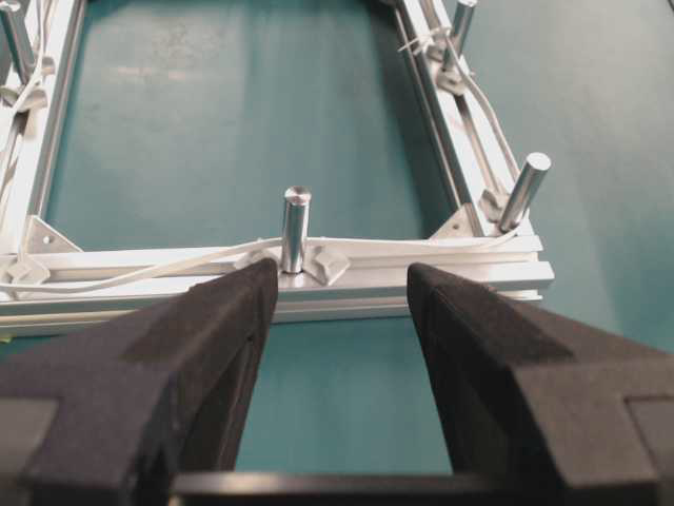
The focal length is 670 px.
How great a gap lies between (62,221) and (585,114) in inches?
14.61

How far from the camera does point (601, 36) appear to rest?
57.0 centimetres

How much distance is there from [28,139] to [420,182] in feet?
0.787

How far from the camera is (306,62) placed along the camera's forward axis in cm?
50.4

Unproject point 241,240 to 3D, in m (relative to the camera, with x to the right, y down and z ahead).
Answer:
(-0.049, -0.005, 0.387)

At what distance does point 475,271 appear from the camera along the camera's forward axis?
14.24 inches

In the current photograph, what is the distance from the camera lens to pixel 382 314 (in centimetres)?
36.1

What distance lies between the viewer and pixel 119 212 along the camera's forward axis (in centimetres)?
39.1

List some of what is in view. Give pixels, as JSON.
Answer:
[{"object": "clear upright pin", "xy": [295, 227]}]

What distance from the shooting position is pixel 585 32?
1.874 feet

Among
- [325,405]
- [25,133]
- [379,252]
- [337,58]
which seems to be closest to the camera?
[325,405]

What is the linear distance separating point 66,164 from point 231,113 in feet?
0.372

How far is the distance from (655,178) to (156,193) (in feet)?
1.094

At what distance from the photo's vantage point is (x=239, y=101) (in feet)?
1.532

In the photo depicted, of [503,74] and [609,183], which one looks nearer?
[609,183]

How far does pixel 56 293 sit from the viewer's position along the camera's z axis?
0.324 metres

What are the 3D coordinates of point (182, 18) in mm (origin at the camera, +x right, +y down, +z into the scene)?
(-113, -181, 526)
